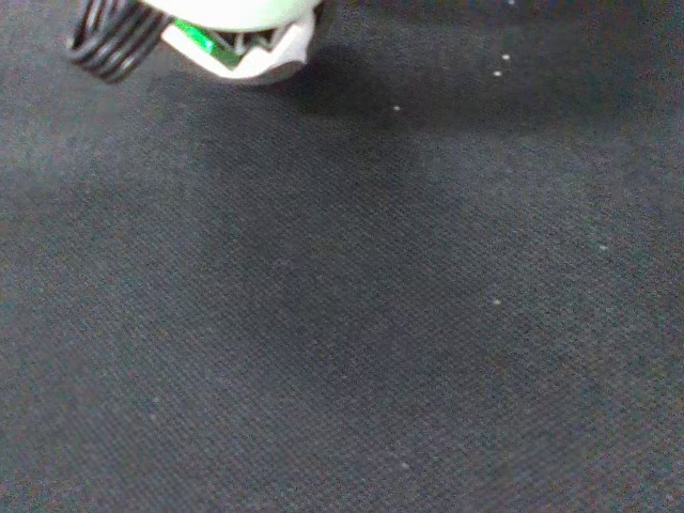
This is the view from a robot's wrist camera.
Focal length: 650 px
Which of the spot at 87,482 and the spot at 511,113 is at the front, depth-wise?
=> The spot at 87,482
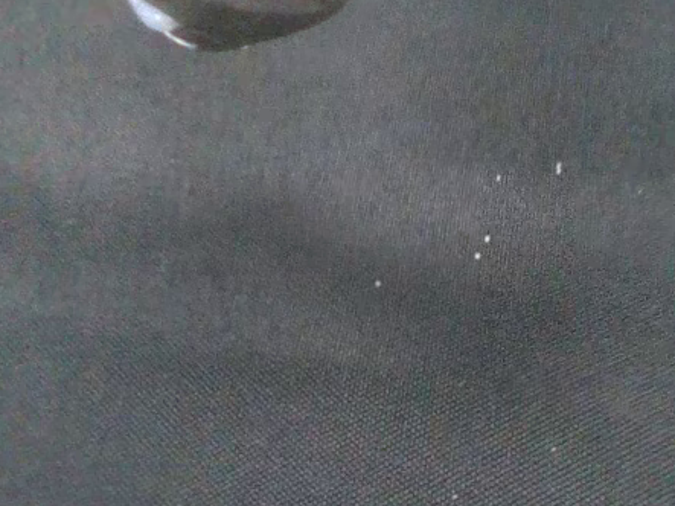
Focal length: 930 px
Which of the spot at 224,457 and the spot at 390,192 is at the front, depth-wise?
=> The spot at 224,457
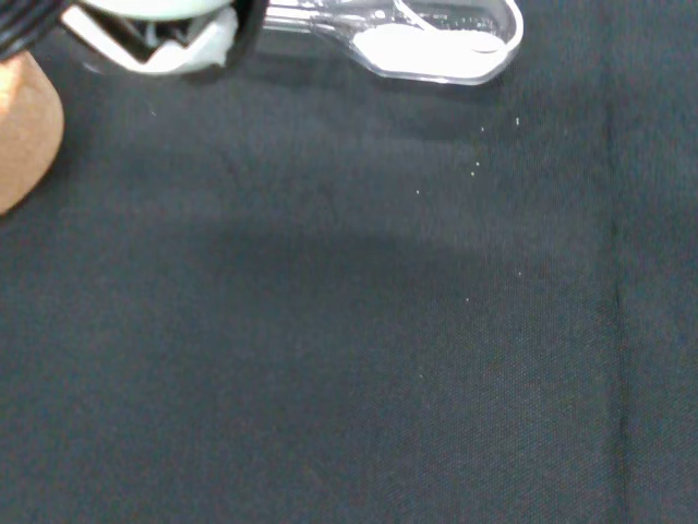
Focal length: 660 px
Which of the spot at 401,47 and the spot at 627,384 is at the front, depth-wise?
=> The spot at 627,384
